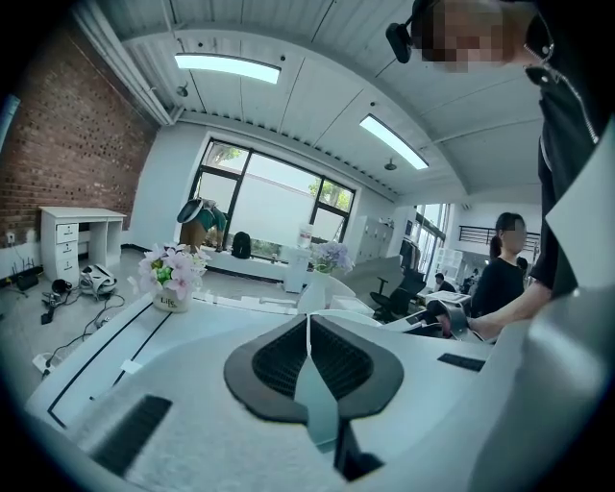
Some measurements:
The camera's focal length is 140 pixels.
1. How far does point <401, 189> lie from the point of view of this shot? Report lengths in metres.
Around 3.2 meters.
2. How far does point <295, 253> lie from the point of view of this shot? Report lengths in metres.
Around 2.6 meters.
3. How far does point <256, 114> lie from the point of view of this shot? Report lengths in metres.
Around 1.9 meters.
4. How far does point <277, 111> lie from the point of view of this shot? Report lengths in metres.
Around 1.8 meters.
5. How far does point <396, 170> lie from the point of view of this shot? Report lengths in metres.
Around 2.5 meters.
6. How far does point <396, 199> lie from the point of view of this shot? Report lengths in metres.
Around 3.6 meters.
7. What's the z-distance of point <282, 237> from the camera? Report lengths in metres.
Its depth is about 3.0 meters.
